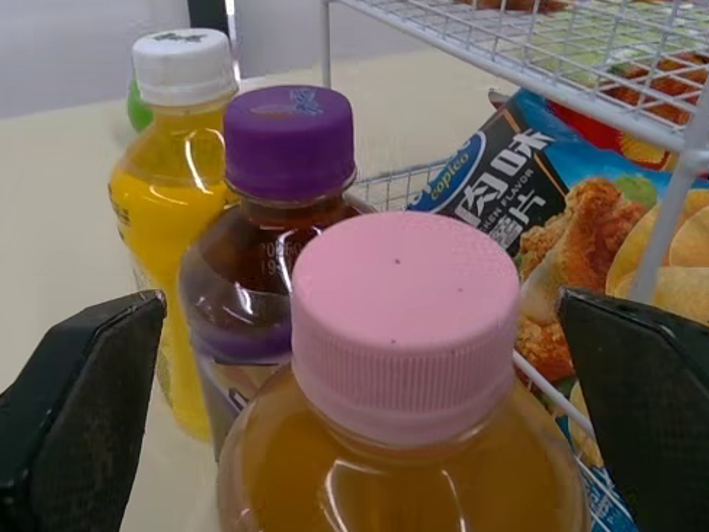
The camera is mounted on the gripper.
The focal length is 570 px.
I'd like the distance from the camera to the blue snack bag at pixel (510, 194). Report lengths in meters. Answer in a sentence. The blue snack bag at pixel (510, 194) is at a depth of 0.225 m.
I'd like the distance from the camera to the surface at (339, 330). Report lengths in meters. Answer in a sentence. The surface at (339, 330) is at a depth of 0.066 m.
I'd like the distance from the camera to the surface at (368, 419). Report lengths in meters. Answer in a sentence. The surface at (368, 419) is at a depth of 0.070 m.
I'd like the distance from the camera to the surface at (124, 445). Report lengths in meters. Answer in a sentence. The surface at (124, 445) is at a depth of 0.077 m.
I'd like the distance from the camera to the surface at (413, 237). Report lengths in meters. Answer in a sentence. The surface at (413, 237) is at a depth of 0.080 m.
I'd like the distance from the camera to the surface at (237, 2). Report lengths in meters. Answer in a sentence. The surface at (237, 2) is at a depth of 0.688 m.
